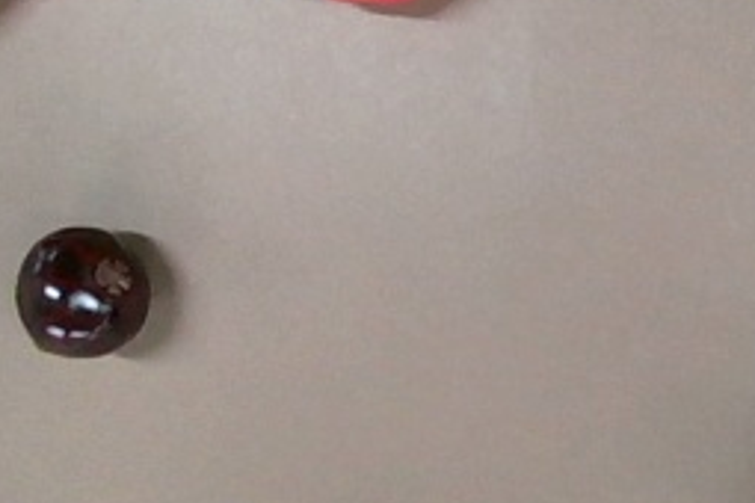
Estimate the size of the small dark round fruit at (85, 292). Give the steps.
Physical size ≈ 5.9 cm
Opposite edges: (16, 292), (149, 292)
Apparent size = 149 - 16 = 133 px
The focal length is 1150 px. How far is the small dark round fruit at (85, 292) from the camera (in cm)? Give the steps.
Distance = focal length × physical size / apparent size = 1150 × 5.9 / 133 = 51.0 cm
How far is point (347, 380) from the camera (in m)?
0.54
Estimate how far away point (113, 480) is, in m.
0.56
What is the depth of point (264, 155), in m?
0.55
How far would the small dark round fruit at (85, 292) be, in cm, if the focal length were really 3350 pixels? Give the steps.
Distance = focal length × physical size / apparent size = 3350 × 5.9 / 133 = 148.6 cm
